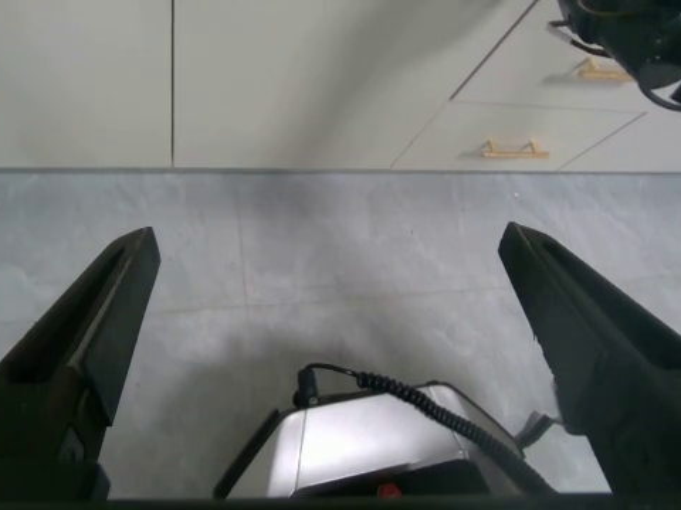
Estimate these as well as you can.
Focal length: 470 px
Q: Say whether the surface at (424, 214) sits closer to the lens than the surface at (519, 44) does.
A: no
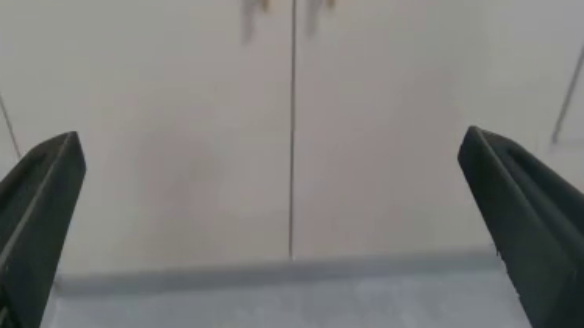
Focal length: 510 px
Q: Say whether the surface at (367, 270) sits closer to the lens than the surface at (270, 233) does.
A: no
